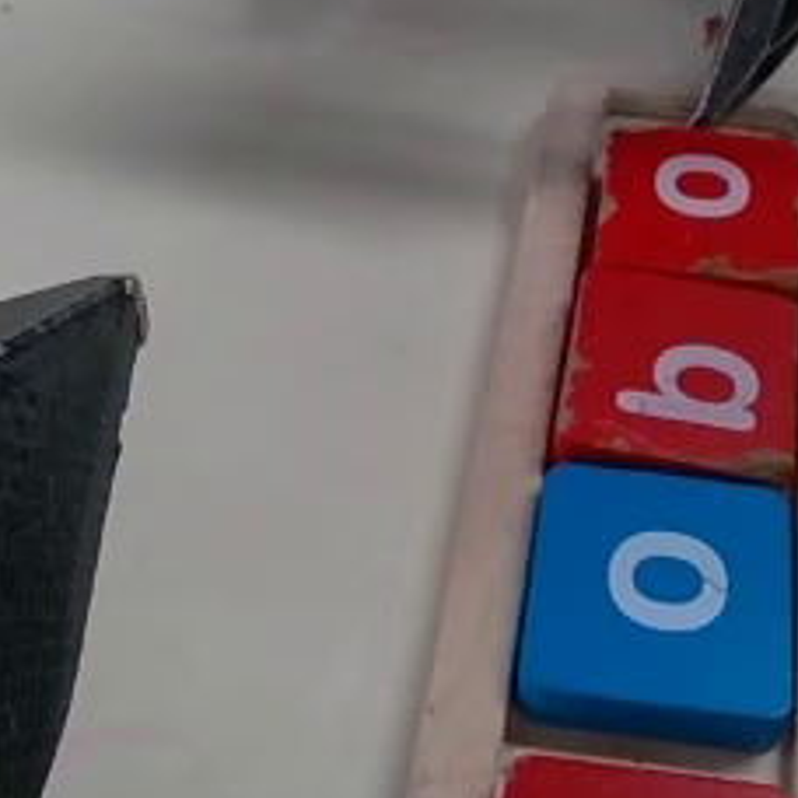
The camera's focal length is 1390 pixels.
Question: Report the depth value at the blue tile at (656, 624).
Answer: Around 158 millimetres.

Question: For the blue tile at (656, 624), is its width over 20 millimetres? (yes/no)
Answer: yes

